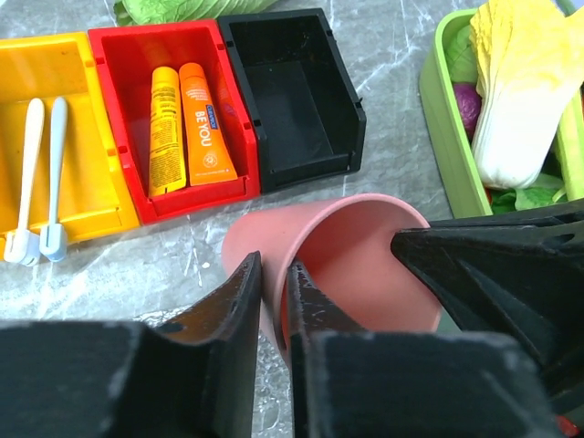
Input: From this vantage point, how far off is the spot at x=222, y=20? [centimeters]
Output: approx. 35.8 centimeters
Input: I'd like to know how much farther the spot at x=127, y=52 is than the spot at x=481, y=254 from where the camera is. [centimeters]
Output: approx. 21.4 centimeters
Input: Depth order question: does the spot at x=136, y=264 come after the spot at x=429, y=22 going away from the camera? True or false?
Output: false
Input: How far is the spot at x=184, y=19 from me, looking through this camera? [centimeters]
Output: approx. 36.8 centimeters
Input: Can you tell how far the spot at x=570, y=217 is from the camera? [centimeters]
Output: approx. 11.8 centimeters
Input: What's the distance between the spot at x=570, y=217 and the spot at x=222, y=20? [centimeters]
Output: approx. 35.3 centimeters
